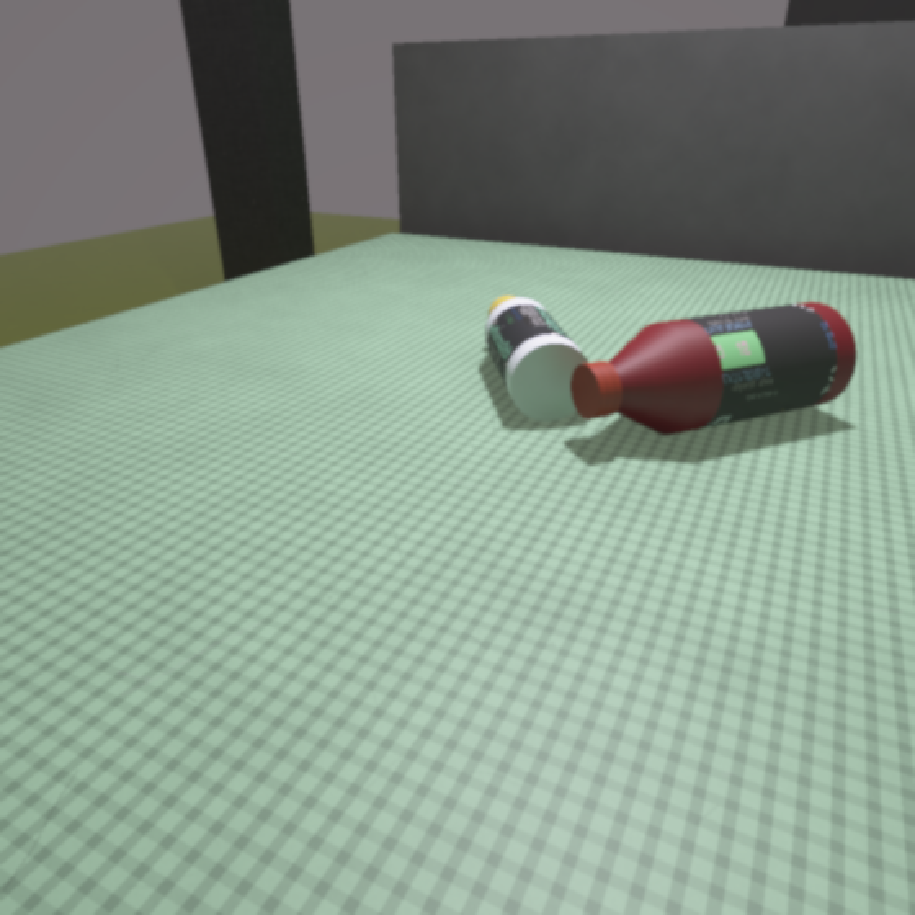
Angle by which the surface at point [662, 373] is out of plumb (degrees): 28
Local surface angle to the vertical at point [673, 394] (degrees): 4
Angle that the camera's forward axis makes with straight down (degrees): 62
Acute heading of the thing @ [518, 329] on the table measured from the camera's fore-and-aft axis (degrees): 7
